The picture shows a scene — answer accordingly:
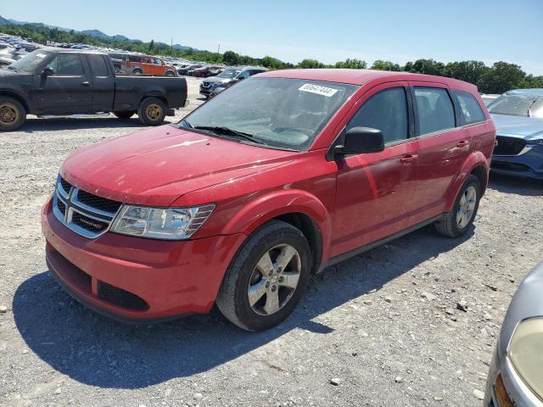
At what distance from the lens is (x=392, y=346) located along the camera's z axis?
315 cm

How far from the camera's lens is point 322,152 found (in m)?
3.33

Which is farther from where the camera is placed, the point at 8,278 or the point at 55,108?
the point at 55,108

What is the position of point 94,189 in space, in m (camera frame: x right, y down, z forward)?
(-1.09, -0.09, 2.82)

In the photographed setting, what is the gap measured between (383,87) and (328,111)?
0.70 meters

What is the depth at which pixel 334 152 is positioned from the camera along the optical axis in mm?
3379

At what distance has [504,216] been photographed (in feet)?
21.2

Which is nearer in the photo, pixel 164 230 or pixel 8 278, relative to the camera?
pixel 164 230

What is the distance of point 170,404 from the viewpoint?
246 centimetres

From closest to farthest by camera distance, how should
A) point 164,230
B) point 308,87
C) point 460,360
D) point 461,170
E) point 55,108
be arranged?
point 164,230 → point 460,360 → point 308,87 → point 461,170 → point 55,108

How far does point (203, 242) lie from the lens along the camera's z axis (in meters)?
2.64

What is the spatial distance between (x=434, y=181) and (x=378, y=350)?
2.04 meters

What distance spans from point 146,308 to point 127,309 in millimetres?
123

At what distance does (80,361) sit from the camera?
2.74m

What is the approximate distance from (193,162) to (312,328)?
4.73 ft

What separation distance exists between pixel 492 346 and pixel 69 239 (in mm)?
2993

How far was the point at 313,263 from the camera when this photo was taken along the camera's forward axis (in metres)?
3.48

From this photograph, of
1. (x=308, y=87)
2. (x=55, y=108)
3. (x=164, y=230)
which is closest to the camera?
(x=164, y=230)

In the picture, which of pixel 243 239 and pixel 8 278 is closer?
pixel 243 239

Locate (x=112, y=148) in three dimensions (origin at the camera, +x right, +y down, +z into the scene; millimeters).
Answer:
(-1181, -406, 3393)

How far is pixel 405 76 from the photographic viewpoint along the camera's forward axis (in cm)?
429

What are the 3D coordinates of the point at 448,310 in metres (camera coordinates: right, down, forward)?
(1.45, 0.88, 3.75)

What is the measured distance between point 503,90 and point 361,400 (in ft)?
242
